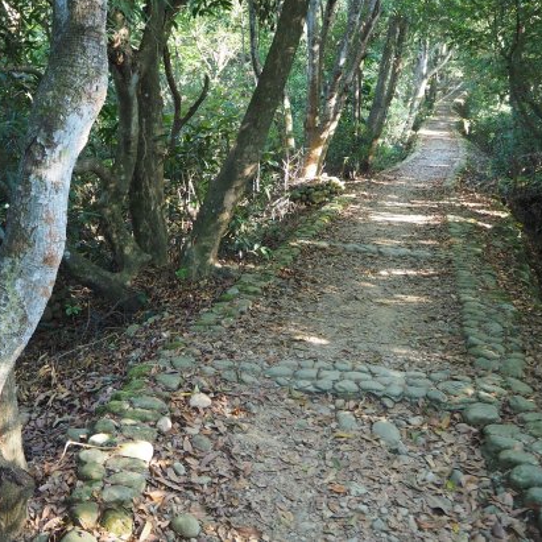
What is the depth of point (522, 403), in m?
3.99
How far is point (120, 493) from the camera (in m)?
2.82
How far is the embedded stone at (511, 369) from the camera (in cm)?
451.6
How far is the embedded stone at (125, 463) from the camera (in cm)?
307.0
